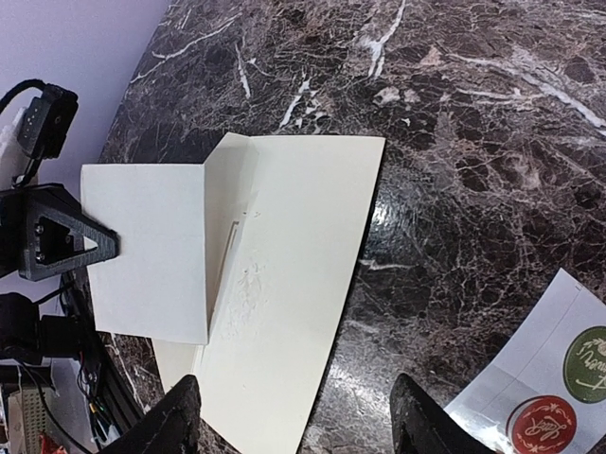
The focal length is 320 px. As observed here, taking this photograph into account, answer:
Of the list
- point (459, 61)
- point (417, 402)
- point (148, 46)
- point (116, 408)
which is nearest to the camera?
point (417, 402)

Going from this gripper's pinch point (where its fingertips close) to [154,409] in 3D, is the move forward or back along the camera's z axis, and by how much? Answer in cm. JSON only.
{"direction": "back", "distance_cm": 2.4}

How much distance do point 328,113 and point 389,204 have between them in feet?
0.249

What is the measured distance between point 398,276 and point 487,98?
10.2 cm

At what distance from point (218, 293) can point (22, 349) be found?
1.041 feet

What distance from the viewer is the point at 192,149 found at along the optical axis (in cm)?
28.6

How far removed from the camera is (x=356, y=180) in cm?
17.6

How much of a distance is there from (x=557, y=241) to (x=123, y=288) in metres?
0.260

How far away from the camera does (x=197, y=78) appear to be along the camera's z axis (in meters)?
0.316

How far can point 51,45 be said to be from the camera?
0.381 meters

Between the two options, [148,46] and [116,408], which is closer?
[116,408]

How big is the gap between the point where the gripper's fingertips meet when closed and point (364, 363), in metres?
0.071

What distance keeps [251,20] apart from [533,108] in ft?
0.887

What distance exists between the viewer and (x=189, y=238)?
0.674 feet

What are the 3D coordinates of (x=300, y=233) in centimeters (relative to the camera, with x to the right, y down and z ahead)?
(0.4, 0.3, 19.2)

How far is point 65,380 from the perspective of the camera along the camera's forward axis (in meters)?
0.449

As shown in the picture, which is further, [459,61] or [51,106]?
[51,106]

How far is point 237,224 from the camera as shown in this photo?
0.745ft

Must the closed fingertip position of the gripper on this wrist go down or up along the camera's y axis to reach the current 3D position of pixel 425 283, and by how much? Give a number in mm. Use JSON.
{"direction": "up", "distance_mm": 26}

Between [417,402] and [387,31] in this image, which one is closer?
[417,402]

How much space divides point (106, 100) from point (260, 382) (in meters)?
0.536

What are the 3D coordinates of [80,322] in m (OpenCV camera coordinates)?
(-0.309, 0.137, 0.387)

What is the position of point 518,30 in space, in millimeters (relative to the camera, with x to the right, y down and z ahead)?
(124, -109, 126)

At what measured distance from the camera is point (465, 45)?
146 millimetres

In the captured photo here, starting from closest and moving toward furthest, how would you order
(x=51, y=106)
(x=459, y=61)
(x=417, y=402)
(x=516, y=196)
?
(x=417, y=402)
(x=516, y=196)
(x=459, y=61)
(x=51, y=106)

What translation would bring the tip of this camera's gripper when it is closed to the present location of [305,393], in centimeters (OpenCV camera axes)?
(0.6, 4.3, 7.5)

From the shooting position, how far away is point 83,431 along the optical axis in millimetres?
375
